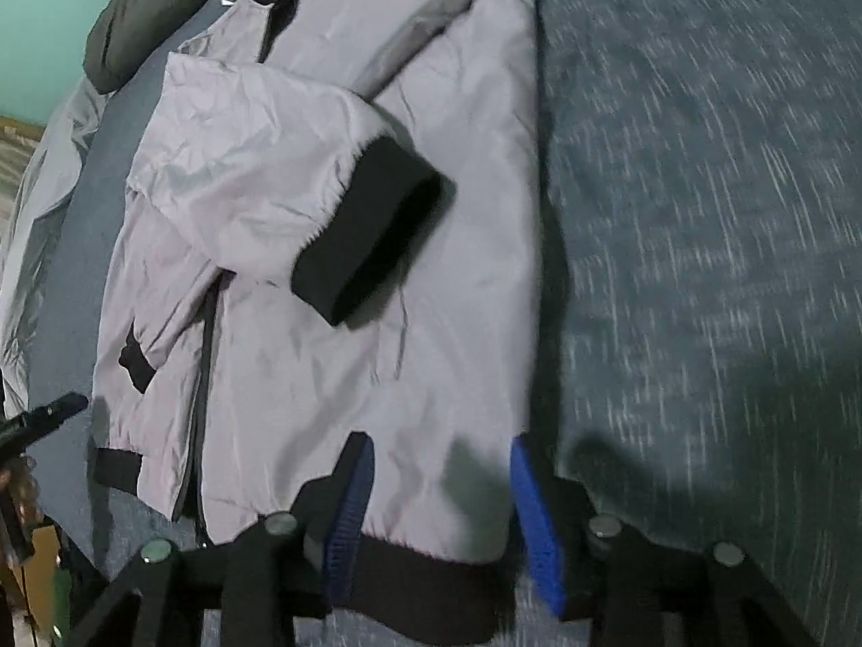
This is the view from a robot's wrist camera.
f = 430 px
the black cuff @ column 394, row 189 end-to-end length: 9.2 centimeters
sensor-to-black cuff @ column 394, row 189 distance: 19.8 centimeters
